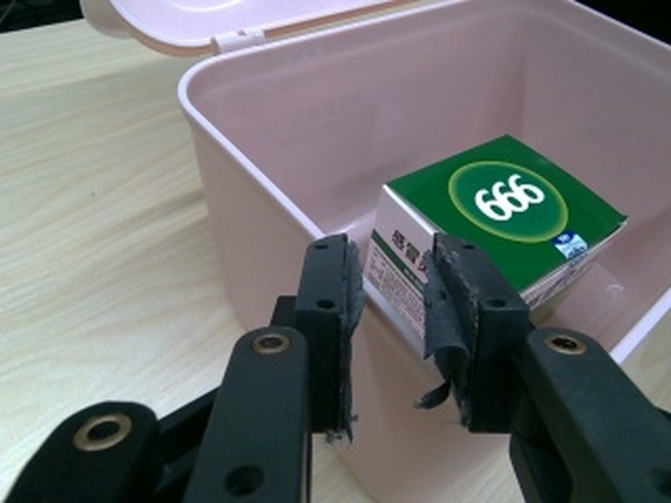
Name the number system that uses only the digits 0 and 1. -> Binary
Does the spot at pixel (347, 200) sit beyond the 10 centimetres mark from the camera? -> Yes
From the carton @ (506, 198), how far is the spot at pixel (388, 254)? A rough figure will do. Use a full sentence. -> The distance separating the carton @ (506, 198) and the spot at pixel (388, 254) is roughly 6 centimetres.
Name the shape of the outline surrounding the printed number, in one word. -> Oval
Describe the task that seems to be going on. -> A gripper seems to be putting a small box into a plastic bin or taking it out.
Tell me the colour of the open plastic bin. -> The open plastic bin is pale pink.
How long would a straight line from the spot at pixel (487, 32) to the spot at pixel (359, 485) be? A rough figure will do. Use a full sentence. -> The actual distance between the spot at pixel (487, 32) and the spot at pixel (359, 485) is close to 24 centimetres.
